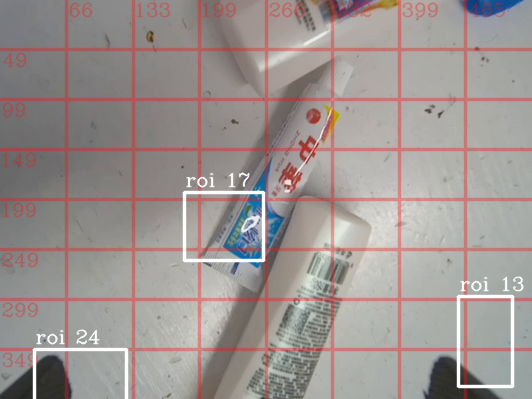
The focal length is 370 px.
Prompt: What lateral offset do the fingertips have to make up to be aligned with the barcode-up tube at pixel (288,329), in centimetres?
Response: Right by 2.5 centimeters

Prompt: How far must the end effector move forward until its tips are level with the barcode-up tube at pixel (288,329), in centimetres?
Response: 5.2 centimeters

